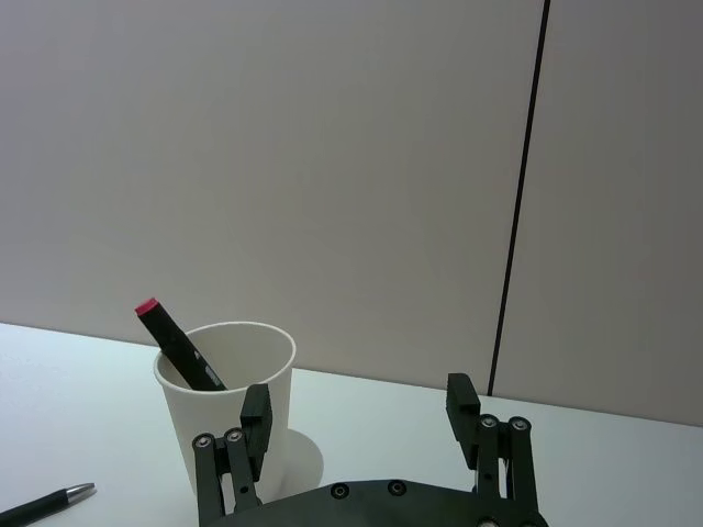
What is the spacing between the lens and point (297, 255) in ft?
1.394

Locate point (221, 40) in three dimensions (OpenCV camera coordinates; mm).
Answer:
(-109, -192, 369)

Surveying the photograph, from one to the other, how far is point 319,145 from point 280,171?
4.5 centimetres

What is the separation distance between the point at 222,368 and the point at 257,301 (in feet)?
0.461

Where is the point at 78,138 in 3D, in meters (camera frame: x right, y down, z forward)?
(-0.275, -0.128, 0.437)

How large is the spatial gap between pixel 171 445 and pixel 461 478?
0.243m

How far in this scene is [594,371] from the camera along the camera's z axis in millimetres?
389

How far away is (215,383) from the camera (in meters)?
0.291

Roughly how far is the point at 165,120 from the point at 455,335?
1.126ft

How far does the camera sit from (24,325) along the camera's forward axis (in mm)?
547

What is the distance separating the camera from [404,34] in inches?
13.10

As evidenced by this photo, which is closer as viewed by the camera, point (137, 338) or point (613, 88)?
point (613, 88)

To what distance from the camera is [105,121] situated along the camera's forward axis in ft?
1.388

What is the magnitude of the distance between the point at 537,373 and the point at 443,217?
0.571ft

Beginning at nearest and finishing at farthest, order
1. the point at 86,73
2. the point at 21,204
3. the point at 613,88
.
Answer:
the point at 613,88 < the point at 86,73 < the point at 21,204

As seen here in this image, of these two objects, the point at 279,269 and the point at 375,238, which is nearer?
the point at 375,238

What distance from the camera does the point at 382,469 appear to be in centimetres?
34.3

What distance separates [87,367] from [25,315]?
0.153 m

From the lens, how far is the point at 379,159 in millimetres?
372

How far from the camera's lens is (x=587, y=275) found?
361mm

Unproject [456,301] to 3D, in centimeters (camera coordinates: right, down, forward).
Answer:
(9.9, 3.5, 39.9)

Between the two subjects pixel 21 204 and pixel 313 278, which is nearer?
pixel 313 278

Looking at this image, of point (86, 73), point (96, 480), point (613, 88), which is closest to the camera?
point (613, 88)
